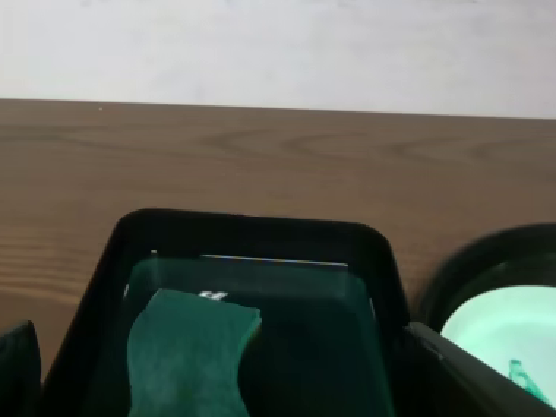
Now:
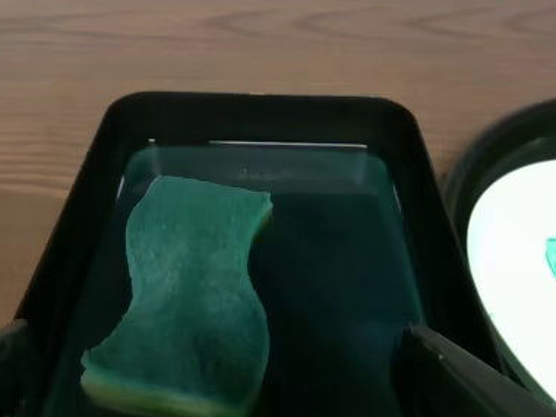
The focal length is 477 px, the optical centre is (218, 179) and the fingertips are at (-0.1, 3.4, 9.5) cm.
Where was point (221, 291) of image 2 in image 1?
[213, 403]
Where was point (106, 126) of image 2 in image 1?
[114, 240]
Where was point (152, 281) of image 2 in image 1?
[151, 391]
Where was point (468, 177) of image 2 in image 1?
[439, 299]
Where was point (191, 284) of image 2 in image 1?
[186, 395]
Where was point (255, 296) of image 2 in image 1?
[244, 408]
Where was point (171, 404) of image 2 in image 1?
out of view
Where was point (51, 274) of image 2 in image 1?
[60, 381]
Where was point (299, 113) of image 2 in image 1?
[287, 234]
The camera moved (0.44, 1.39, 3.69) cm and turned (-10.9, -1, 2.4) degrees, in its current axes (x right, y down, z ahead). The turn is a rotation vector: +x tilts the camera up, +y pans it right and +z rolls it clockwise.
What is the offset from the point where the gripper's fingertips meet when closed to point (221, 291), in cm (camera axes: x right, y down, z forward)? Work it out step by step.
Same point in image 1: (213, 403)
Lens distortion: small
With the camera's turn undone = (213, 403) rotated by (10.9, 1, -2.4) degrees = (228, 300)
Parallax in y = 300 - 291 = 9 px, too small to triangulate
Estimated depth: about 21.0 cm
Right of the camera = (x - centre x) * depth / focal length = (221 - 218) * 21.0 / 477 = 0.1 cm
Down from the camera = (y - centre y) * depth / focal length = (291 - 179) * 21.0 / 477 = 4.9 cm
From the fingertips = (right, down, depth) - fingertips = (0.1, 4.9, 21.0) - (-0.1, 3.4, 9.5) = (0.2, 1.5, 11.5) cm
Would the fingertips close on that exact spot? no
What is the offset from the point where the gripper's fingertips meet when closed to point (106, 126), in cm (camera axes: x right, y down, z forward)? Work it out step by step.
Same point in image 1: (114, 240)
Lens distortion: small
With the camera's turn undone = (114, 240) rotated by (10.9, 1, -2.4) degrees = (124, 153)
Parallax in y = 153 - 126 = 27 px
Pixels from centre = 153 - 179 = -26 px
Depth = (focal length * move down - pixels from centre * move ahead) / parallax = (477 * 1.39 - (-26) * 3.69) / 27 = (663.03 - (-95.94)) / 27 = 758.97 / 27 = 28.1 cm
Right of the camera = (x - centre x) * depth / focal length = (106 - 218) * 28.1 / 477 = -6.6 cm
Down from the camera = (y - centre y) * depth / focal length = (126 - 179) * 28.1 / 477 = -3.1 cm
From the fingertips = (right, down, depth) - fingertips = (-6.6, -3.1, 28.1) - (-0.1, 3.4, 9.5) = (-6.5, -6.5, 18.6) cm
Would the fingertips close on that exact spot? no
